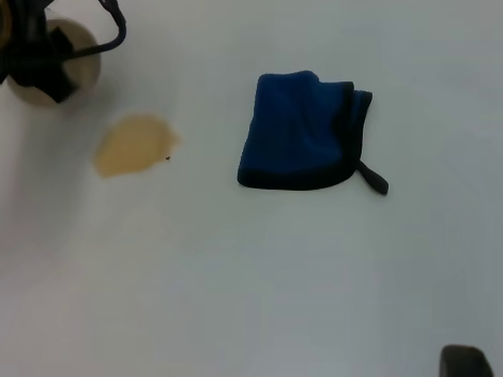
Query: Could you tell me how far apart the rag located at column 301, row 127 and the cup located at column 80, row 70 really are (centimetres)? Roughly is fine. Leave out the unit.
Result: 21
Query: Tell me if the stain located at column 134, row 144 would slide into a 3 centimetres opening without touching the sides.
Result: No
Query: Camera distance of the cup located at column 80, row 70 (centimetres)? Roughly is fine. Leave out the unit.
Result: 60
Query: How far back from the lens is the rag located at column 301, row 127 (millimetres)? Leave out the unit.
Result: 590
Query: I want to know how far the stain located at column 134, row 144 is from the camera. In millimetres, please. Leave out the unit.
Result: 602
